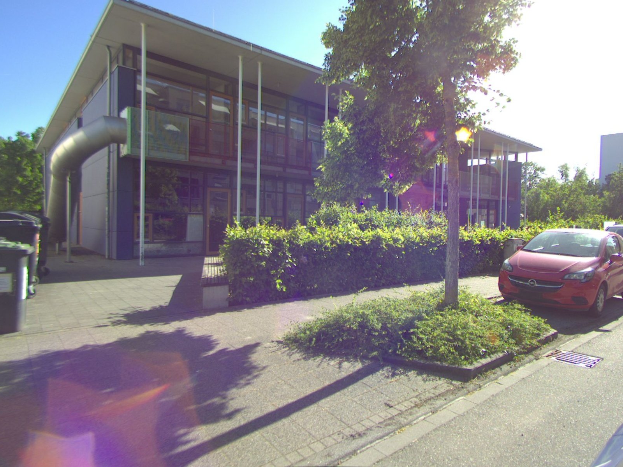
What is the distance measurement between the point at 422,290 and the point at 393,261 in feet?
3.82

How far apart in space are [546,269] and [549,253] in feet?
1.17

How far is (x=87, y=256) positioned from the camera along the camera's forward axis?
13524 mm

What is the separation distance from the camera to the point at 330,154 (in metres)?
6.67

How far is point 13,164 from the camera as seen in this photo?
33.1 meters

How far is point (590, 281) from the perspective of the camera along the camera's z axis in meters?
6.25

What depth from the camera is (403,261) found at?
30.5 ft

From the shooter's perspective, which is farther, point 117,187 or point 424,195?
point 424,195

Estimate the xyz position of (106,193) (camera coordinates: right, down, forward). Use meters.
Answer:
(-6.71, -1.28, 12.96)

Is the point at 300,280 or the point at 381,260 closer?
the point at 300,280

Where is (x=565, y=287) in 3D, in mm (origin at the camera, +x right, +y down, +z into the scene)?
(4271, 875, 6323)

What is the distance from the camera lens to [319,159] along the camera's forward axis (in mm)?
6731

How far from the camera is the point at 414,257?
9422 millimetres

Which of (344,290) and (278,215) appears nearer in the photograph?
(344,290)

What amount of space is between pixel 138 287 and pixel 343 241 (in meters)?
4.25

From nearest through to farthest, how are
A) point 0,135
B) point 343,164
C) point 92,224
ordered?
point 343,164
point 92,224
point 0,135

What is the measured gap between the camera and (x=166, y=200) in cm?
1436

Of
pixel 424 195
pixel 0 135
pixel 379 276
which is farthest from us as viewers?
pixel 0 135

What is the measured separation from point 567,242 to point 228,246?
21.1 feet

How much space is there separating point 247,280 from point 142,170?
22.5ft

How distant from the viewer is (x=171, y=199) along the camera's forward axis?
1446 centimetres

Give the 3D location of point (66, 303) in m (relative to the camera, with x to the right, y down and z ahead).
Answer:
(-3.93, 1.09, 6.41)

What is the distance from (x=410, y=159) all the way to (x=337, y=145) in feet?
4.03
